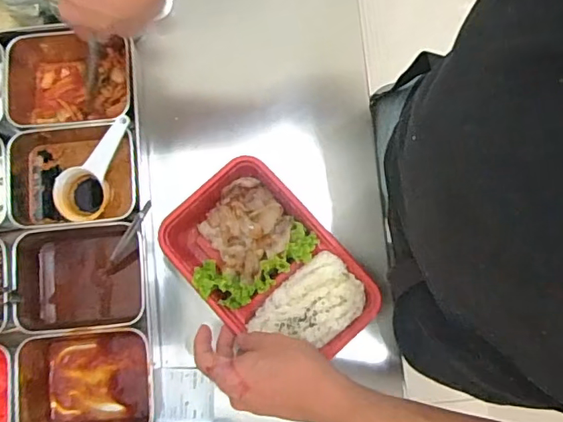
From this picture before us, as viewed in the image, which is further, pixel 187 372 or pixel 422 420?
pixel 187 372

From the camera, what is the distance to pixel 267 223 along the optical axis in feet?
1.866

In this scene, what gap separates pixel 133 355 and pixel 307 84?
1.753 feet

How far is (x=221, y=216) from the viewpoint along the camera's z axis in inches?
22.21

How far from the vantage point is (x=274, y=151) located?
108.2 cm

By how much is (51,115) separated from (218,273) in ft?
0.857

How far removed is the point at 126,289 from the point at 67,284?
0.200ft

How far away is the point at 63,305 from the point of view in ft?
1.841

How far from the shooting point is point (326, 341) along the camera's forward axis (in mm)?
537

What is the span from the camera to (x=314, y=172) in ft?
3.566

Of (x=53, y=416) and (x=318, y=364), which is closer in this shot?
(x=318, y=364)

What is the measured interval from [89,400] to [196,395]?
0.114 m

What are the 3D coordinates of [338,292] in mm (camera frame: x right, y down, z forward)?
(58, 82, 535)

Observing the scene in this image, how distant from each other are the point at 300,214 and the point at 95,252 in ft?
0.736

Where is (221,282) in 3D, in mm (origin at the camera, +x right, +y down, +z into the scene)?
(-60, 71, 532)

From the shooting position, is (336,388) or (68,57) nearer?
(336,388)

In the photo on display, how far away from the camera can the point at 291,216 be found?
0.572 meters

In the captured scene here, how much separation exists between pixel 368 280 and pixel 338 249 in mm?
44

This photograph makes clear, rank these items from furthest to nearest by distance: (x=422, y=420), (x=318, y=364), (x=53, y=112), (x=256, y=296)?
(x=53, y=112) → (x=256, y=296) → (x=318, y=364) → (x=422, y=420)

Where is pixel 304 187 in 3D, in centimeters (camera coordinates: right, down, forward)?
(4.7, -4.7, 109.0)

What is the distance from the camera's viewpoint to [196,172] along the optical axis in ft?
3.439

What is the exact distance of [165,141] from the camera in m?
0.811

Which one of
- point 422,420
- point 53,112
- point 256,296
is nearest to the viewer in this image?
point 422,420
